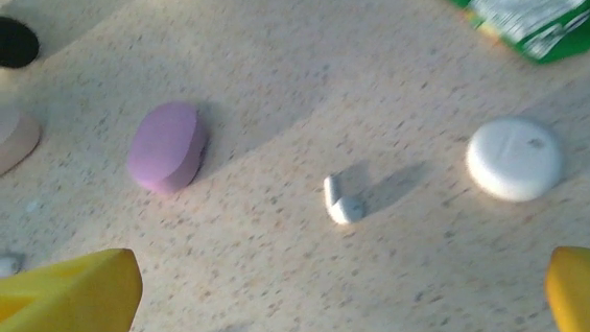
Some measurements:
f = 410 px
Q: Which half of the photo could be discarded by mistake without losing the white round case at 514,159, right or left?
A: Left
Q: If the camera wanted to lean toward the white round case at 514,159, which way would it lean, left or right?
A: Right
